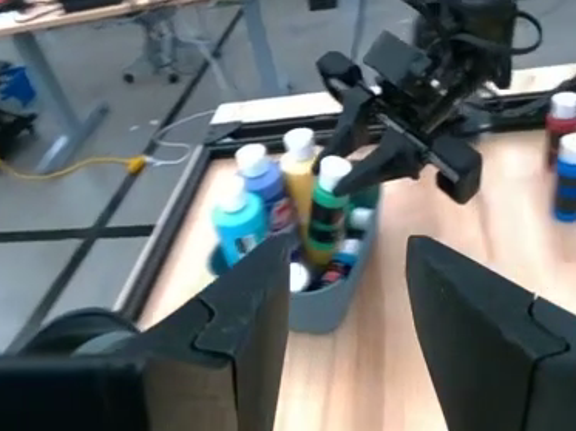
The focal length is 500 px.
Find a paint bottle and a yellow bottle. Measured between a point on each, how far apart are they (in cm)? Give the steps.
Paint bottle: at (237, 213), depth ≈ 45.8 cm
Yellow bottle: at (298, 138), depth ≈ 50.3 cm
Difference in the image plane ≈ 9.1 cm
Depth difference = 50.3 - 45.8 = 4.5 cm
Straight-line distance = sqrt(difference in the image plane^2 + depth difference^2) = sqrt(9.1^2 + 4.5^2) = 10.2 cm
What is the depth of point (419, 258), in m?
0.095
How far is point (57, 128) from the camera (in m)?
3.025
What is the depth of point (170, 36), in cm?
352.3
